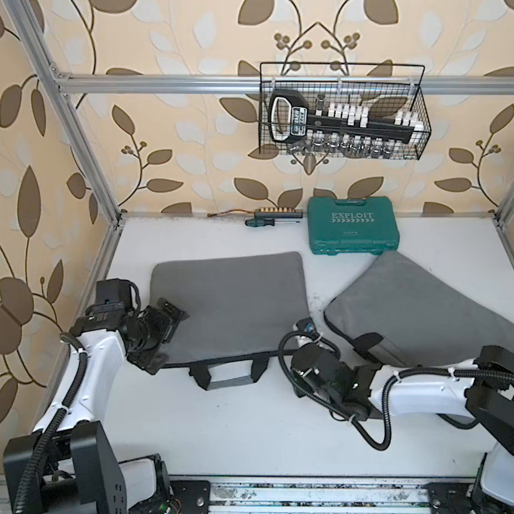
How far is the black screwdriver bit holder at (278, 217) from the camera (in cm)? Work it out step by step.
Actual size ≈ 15.3 cm
Opposite edges: (252, 217), (304, 217)
Apparent size = 304 - 252 = 52 px
Focal length ≈ 410 px
Depth = focal length * actual size / apparent size = 410 * 15.3 / 52 = 120.6 cm
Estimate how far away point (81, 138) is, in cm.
104.9
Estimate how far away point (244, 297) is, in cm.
101.1
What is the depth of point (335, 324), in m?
0.965
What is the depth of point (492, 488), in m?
0.623
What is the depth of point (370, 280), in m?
1.054
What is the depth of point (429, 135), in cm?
84.8
